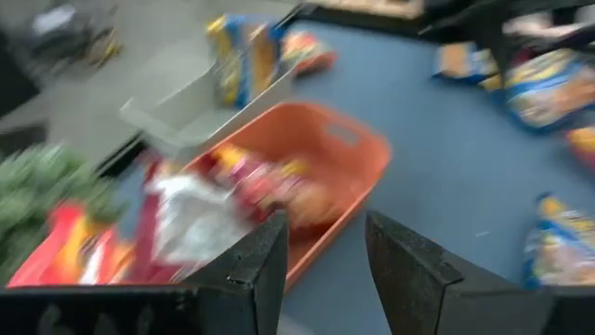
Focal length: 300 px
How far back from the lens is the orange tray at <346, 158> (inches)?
approx. 14 in
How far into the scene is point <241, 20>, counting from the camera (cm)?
approx. 39 cm
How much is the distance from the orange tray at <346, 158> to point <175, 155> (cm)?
approx. 20 cm
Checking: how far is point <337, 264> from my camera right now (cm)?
approx. 30 cm
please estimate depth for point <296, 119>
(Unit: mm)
approx. 361 mm
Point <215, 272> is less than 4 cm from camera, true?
no
